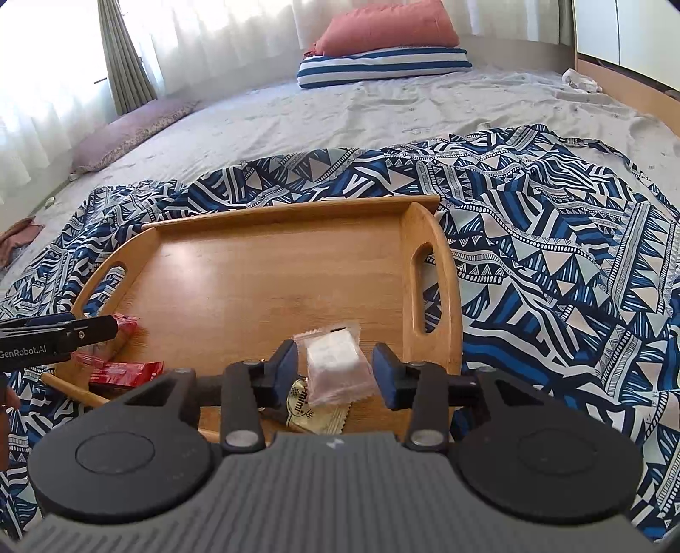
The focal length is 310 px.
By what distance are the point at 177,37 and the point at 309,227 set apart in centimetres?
161.4

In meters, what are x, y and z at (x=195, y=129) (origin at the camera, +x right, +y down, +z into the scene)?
(-0.465, -0.467, 0.902)

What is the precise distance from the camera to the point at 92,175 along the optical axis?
36.49 inches

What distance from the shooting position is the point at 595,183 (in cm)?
30.4

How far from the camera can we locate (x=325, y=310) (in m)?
0.234

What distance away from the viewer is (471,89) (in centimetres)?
70.0

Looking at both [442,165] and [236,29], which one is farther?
[236,29]

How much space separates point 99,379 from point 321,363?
0.602ft

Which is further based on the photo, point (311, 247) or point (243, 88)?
point (243, 88)

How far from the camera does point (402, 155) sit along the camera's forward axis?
0.386 meters

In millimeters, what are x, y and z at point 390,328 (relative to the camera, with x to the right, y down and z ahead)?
(37, 39, 213)

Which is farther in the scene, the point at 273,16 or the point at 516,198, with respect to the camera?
the point at 273,16

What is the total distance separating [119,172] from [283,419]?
0.963 meters

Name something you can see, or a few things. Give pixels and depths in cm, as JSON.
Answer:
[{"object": "yellow packet", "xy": [314, 415], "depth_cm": 16.6}, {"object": "white snack", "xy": [335, 362], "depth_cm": 17.7}]

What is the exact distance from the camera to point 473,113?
535mm

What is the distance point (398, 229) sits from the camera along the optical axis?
288mm

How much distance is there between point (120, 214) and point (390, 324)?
491mm

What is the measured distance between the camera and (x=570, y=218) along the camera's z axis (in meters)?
0.262
